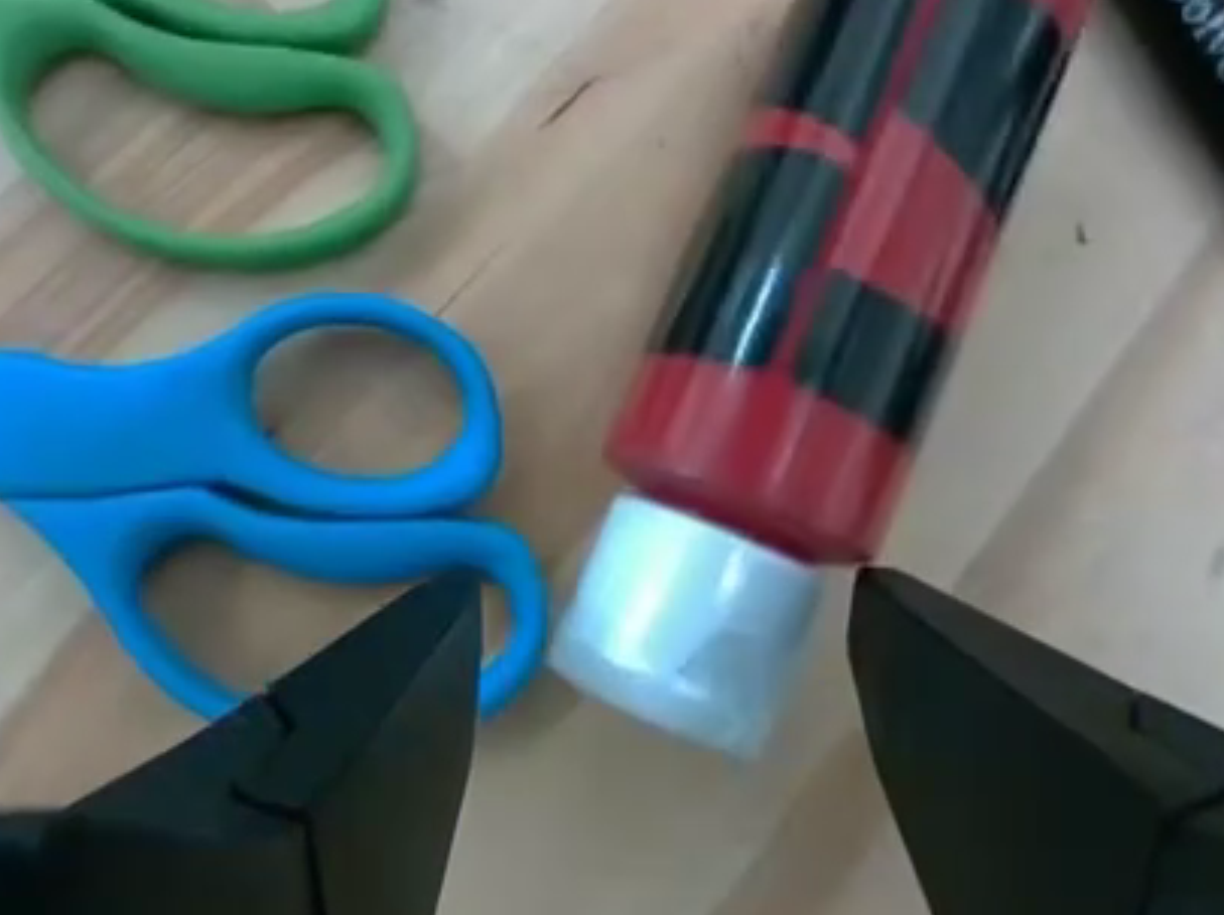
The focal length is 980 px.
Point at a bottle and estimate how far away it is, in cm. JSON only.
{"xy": [796, 363], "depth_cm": 10.4}
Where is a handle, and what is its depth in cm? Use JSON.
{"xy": [49, 427], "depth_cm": 12.0}
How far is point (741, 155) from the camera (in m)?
0.12
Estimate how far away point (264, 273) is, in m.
0.13
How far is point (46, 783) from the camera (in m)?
0.12
